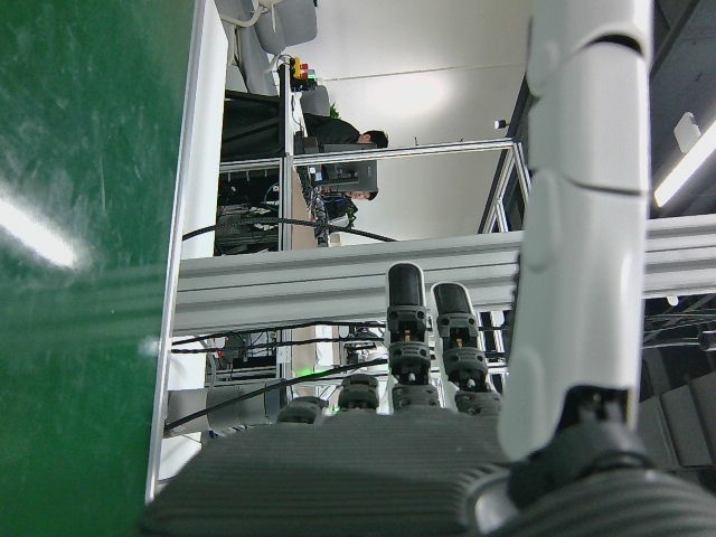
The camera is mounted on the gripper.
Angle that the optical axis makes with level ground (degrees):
2
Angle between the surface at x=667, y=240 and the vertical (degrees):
2
